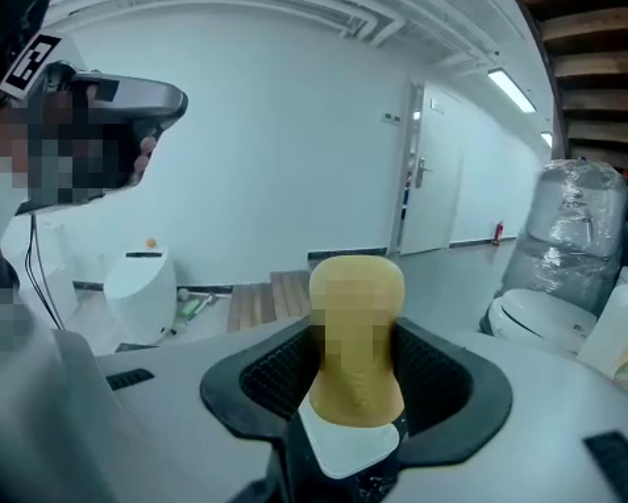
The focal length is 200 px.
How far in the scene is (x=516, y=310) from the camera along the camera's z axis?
539 millimetres

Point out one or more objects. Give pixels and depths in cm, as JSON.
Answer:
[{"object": "soap", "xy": [357, 329], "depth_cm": 9.8}]

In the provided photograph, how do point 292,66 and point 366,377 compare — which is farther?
point 292,66

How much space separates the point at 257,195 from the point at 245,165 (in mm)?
270

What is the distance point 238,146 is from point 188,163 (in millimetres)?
431

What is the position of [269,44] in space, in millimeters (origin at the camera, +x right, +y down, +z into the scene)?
(-475, -1686, 1161)

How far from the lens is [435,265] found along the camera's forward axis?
2.013 metres

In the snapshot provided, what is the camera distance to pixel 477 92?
1.580m

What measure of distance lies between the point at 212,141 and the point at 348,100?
1.227 metres

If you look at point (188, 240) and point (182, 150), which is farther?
point (188, 240)

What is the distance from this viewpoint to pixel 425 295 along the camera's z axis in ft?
5.080

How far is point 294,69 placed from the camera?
129.0cm

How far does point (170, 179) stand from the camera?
4.757 feet

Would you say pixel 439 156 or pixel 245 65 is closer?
pixel 245 65

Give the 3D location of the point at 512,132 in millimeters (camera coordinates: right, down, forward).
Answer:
(3287, -1938, 1931)

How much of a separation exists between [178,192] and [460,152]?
120.68 inches

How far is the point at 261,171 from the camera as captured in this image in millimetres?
1591

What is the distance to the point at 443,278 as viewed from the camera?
5.850 feet
